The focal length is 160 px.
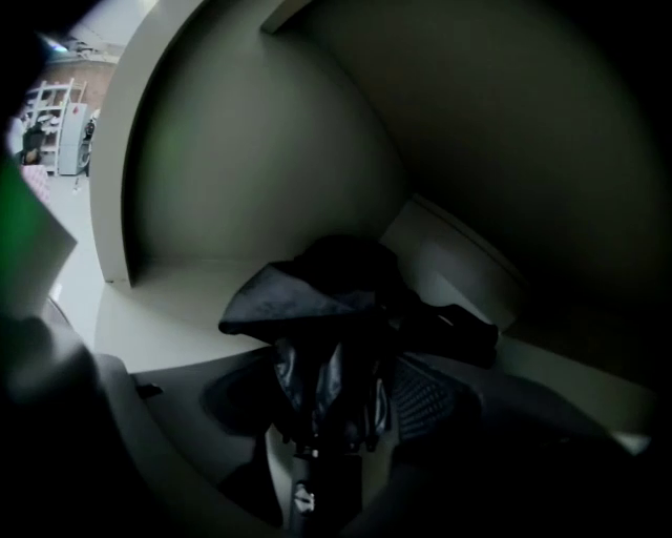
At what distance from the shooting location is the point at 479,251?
0.719 feet

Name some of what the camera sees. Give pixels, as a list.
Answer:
- black folded umbrella (324, 347)
